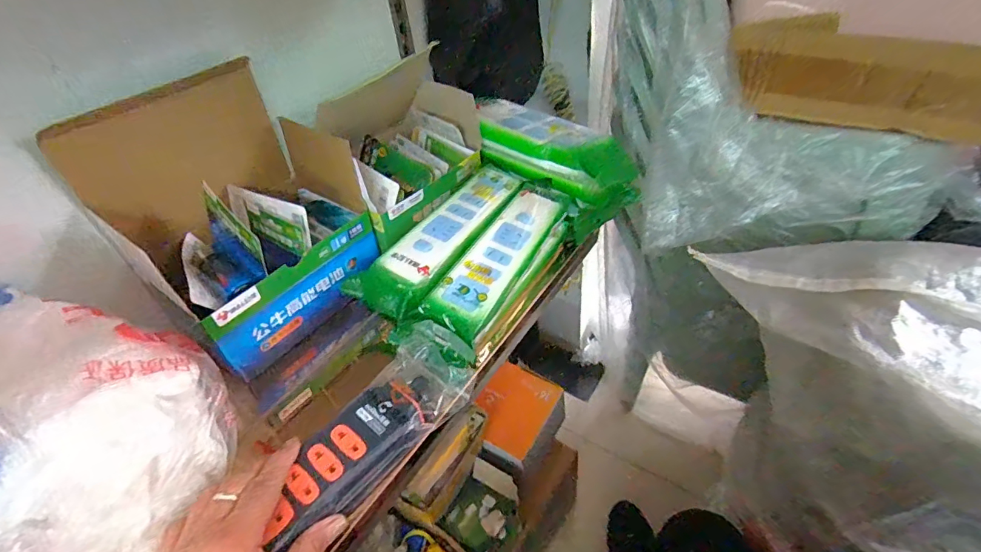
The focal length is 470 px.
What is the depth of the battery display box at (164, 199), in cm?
43.6
